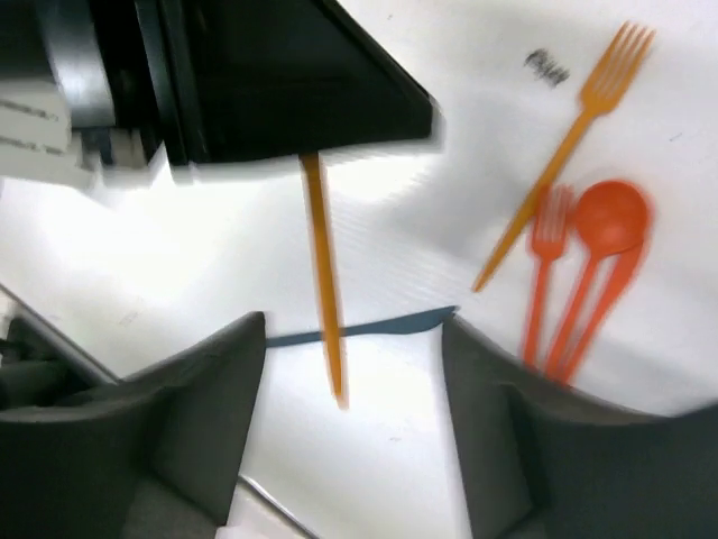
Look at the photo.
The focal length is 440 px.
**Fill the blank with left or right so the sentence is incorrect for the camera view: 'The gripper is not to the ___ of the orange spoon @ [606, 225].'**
left

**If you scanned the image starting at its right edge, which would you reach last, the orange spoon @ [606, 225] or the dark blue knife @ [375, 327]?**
the dark blue knife

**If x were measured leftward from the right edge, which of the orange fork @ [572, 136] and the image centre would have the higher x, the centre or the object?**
the centre

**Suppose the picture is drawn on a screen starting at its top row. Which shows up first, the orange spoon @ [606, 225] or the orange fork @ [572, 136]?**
the orange fork

